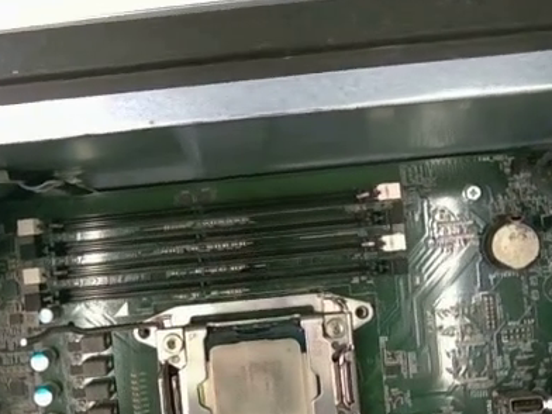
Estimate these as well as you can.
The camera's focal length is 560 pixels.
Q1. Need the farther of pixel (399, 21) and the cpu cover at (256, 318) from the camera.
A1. The cpu cover at (256, 318)

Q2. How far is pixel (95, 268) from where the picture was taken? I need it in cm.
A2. 23.4 cm

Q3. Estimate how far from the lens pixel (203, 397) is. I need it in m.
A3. 0.230 m

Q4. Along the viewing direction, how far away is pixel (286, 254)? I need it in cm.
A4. 24.1 cm

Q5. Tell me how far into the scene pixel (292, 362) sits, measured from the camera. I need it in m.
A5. 0.231 m

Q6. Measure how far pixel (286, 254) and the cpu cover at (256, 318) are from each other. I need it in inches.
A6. 1.2 in

